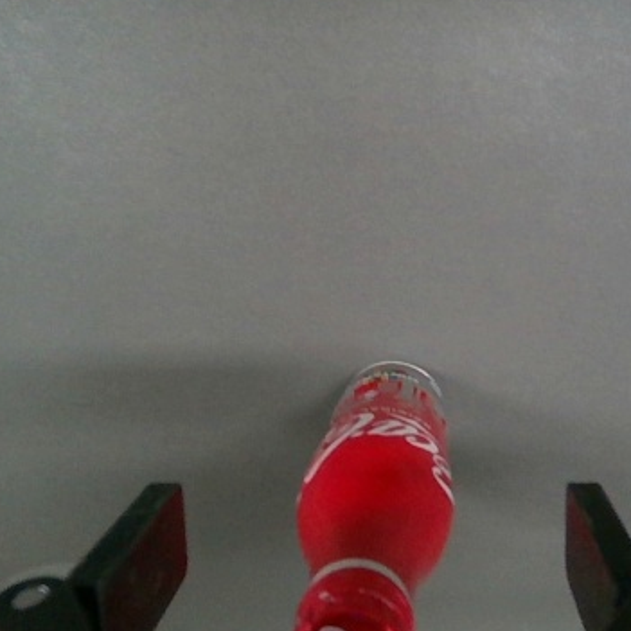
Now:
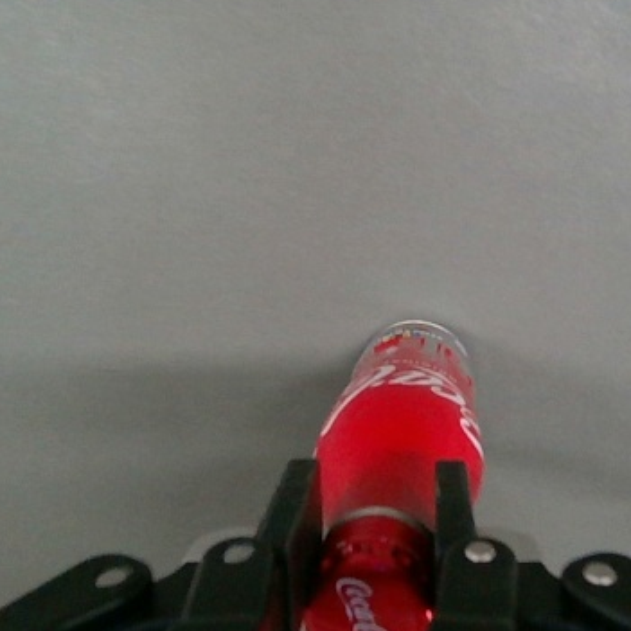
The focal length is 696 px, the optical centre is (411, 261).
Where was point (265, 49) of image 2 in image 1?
[232, 97]
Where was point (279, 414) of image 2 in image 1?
[244, 447]
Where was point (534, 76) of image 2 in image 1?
[490, 126]
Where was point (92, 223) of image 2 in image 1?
[63, 262]
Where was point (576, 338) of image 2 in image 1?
[528, 376]
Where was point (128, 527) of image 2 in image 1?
hidden
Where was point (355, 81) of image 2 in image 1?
[319, 129]
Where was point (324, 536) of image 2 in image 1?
moved
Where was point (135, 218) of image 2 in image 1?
[106, 257]
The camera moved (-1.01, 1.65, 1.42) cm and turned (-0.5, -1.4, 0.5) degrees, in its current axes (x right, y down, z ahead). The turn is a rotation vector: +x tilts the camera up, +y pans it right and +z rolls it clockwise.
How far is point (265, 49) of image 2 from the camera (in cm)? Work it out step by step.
Match in image 1: (232, 97)
Lens distortion: small
Corrected for the turn = (232, 97) rotated by (0.5, 1.4, -0.5) degrees = (248, 93)
Shift in y = 93 − 49 = 44 px
Pixels from centre = 93 − 261 = -168 px
Depth = (focal length × move down − pixels from centre × move ahead) / shift = (696 × 1.65 − (-168) × 1.42) / 44 = (1148.4 − (-238.56)) / 44 = 1386.96 / 44 = 31.5 cm
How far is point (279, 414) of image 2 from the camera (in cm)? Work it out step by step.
Match in image 1: (244, 447)
Lens distortion: small
Corrected for the turn = (244, 447) rotated by (0.5, 1.4, -0.5) degrees = (264, 441)
Shift in y = 441 − 414 = 27 px
Pixels from centre = 441 − 261 = 180 px
Depth = (focal length × move down − pixels from centre × move ahead) / shift = (696 × 1.65 − 180 × 1.42) / 27 = (1148.4 − 255.6) / 27 = 892.8 / 27 = 33.1 cm
